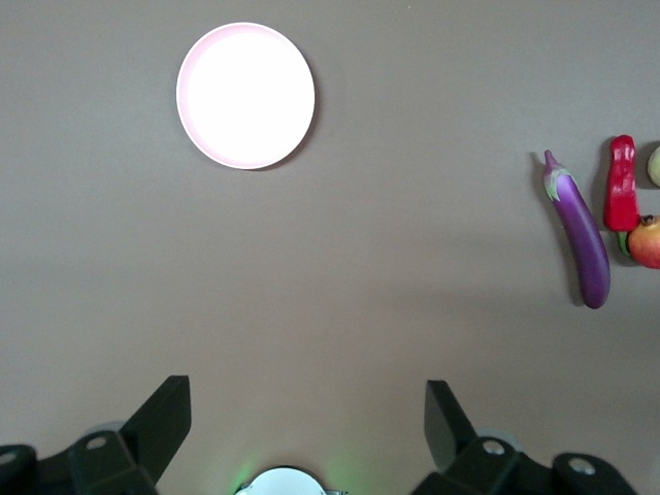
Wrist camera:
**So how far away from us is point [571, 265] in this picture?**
Its depth is about 61.4 centimeters.

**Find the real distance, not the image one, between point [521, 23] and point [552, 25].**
My estimate is 4.3 centimeters.

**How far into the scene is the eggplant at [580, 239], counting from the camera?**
The camera is 58.0 centimeters from the eggplant at [580, 239].

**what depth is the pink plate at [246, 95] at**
Estimated at 58.4 centimeters.

